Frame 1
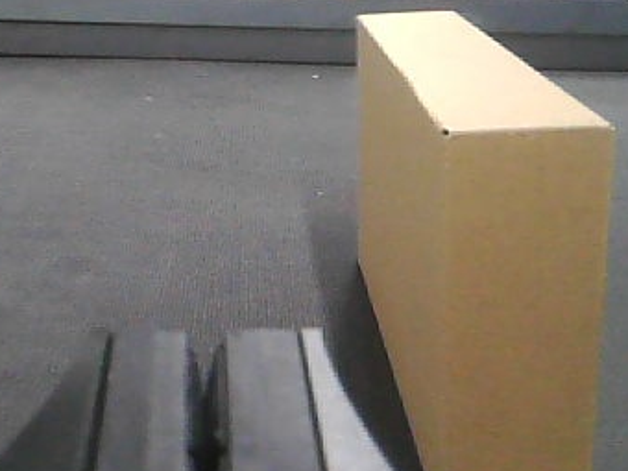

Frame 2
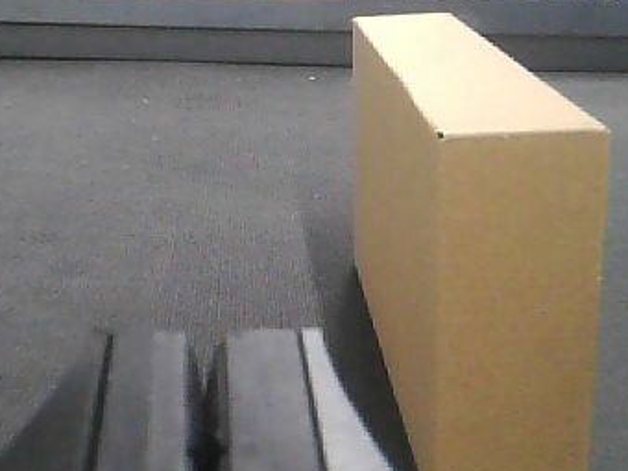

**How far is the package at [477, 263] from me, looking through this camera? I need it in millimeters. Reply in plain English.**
The estimated depth of the package at [477, 263] from the camera is 328 mm.

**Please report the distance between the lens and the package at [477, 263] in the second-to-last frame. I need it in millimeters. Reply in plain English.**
Seen from the camera, the package at [477, 263] in the second-to-last frame lies at a depth of 328 mm.

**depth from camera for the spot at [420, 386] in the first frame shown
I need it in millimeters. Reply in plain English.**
The spot at [420, 386] in the first frame shown is at a depth of 385 mm.

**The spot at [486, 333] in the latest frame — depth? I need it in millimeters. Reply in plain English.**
The spot at [486, 333] in the latest frame appears at a camera distance of 337 mm.

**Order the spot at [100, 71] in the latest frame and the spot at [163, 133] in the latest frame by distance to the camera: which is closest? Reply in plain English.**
Of the spot at [100, 71] in the latest frame and the spot at [163, 133] in the latest frame, the one in front from the camera's view is the spot at [163, 133] in the latest frame.

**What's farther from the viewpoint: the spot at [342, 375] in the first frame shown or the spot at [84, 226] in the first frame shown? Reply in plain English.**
Of the two, the spot at [342, 375] in the first frame shown and the spot at [84, 226] in the first frame shown, the farther is the spot at [84, 226] in the first frame shown.

